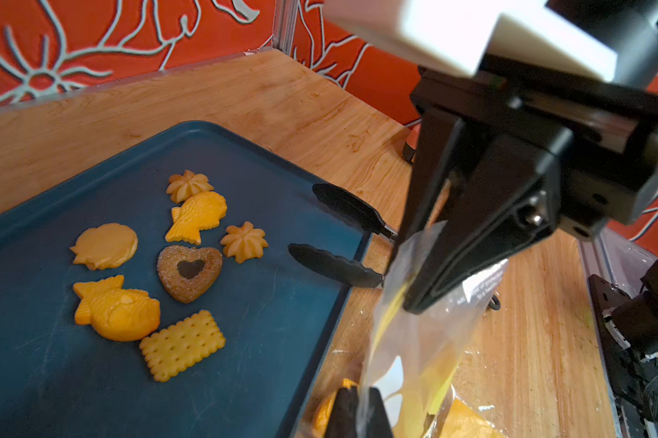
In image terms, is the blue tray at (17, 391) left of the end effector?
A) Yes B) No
A
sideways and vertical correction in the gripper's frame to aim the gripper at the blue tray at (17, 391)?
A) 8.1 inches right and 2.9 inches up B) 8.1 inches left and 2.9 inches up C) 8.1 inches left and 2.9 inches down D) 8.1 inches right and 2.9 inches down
C
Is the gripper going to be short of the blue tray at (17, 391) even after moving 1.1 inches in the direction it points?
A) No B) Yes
B
